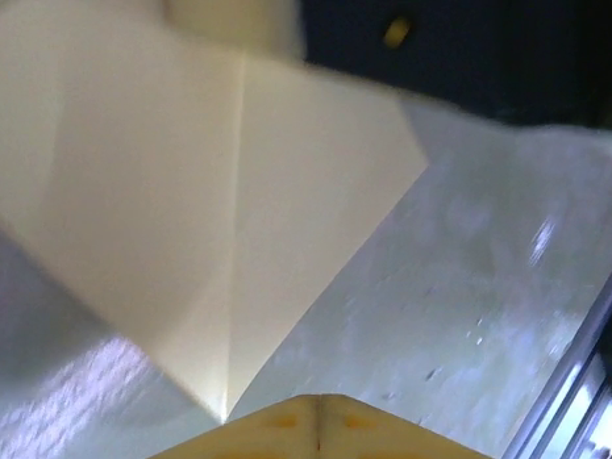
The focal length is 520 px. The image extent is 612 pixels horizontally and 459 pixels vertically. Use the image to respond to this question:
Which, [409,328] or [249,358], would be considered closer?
[249,358]

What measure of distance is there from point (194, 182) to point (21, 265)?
39 millimetres

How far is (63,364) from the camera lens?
108 mm

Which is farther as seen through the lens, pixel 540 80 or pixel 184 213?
pixel 184 213

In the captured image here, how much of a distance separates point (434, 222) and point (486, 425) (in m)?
0.10

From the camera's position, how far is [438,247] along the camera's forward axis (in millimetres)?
177

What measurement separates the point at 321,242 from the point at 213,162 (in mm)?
40

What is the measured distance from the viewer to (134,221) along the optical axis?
0.369 feet

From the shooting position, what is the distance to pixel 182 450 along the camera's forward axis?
71mm

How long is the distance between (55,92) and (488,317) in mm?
170

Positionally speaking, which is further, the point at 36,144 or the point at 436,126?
the point at 436,126

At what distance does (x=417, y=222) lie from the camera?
168 millimetres

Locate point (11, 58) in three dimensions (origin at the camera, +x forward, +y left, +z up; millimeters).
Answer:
(94, 54, 31)

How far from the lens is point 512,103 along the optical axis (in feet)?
0.27

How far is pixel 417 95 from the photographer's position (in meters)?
0.08

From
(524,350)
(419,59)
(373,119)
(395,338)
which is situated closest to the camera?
(419,59)

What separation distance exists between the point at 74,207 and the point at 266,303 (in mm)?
54

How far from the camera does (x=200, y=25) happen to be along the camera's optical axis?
101 millimetres

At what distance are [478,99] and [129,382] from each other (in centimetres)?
9.4

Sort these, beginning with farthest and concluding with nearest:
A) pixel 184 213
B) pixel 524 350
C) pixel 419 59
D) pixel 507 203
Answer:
pixel 524 350
pixel 507 203
pixel 184 213
pixel 419 59

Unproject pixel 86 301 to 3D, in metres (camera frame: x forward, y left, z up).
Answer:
(0.109, 0.046, -0.015)

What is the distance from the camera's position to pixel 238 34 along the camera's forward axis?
9.2 centimetres

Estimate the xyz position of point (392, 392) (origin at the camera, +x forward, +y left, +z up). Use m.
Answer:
(0.174, -0.029, -0.055)
